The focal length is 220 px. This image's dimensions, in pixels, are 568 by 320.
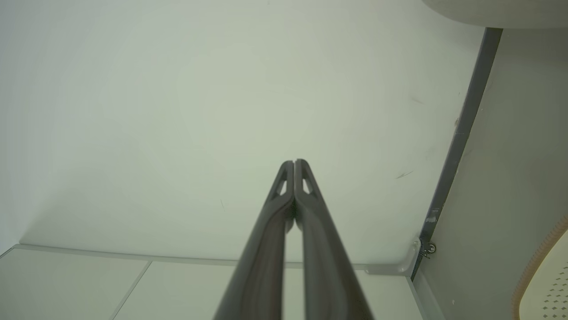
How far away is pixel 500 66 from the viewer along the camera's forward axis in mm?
584

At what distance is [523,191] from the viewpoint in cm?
53.9

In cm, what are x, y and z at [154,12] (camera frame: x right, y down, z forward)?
(-34.6, -43.9, 56.8)

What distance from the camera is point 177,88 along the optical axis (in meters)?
0.675

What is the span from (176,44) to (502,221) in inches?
41.52

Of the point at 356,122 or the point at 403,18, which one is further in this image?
the point at 356,122

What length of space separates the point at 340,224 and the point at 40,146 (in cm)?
123.2

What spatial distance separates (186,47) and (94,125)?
0.446m

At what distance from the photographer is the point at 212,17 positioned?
1.875ft

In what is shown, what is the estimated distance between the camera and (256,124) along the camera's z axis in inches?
28.93

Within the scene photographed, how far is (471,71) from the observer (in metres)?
0.627

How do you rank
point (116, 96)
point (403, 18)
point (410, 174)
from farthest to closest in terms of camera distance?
point (410, 174) > point (116, 96) > point (403, 18)

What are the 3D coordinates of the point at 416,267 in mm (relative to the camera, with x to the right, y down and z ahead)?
(638, 434, 1033)

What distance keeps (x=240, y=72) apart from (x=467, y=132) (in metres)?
0.763

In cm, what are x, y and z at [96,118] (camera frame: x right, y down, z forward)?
(-64.0, -20.1, 73.2)

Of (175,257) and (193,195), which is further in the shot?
(175,257)

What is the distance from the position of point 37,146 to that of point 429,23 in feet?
4.535

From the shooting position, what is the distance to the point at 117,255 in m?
1.095

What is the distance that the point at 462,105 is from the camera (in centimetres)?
67.9

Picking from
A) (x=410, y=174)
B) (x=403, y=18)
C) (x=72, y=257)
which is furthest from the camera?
(x=72, y=257)

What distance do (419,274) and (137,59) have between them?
1414 millimetres

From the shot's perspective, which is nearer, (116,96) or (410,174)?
(116,96)

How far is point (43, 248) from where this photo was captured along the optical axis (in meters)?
1.117
